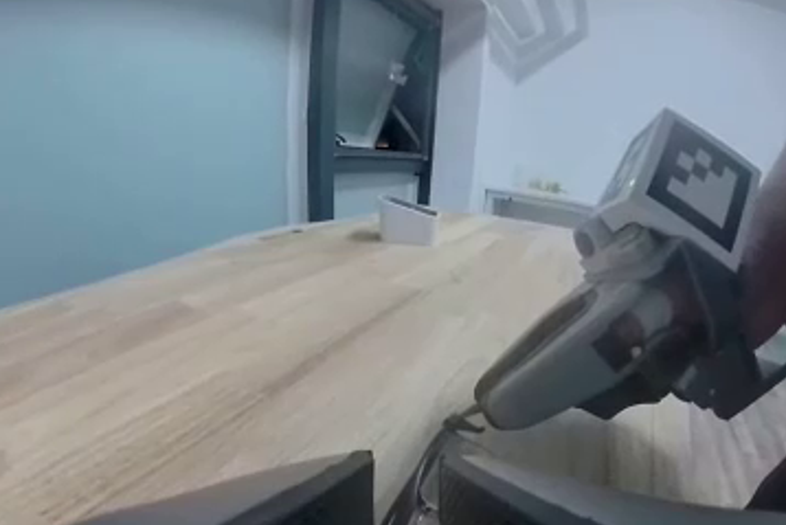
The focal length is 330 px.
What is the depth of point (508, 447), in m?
0.201
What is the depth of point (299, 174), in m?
1.211
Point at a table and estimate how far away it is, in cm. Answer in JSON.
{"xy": [139, 354], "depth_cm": 25.5}
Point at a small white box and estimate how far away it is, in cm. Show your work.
Pixel: (409, 216)
Opposite edges: (378, 221), (438, 221)
Span in the image = 438 - 378 = 60 px
Actual span ≈ 12.4 cm
Depth = focal length * actual span / span in the image = 330 * 12.4 / 60 = 68.2 cm
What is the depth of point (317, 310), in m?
0.367
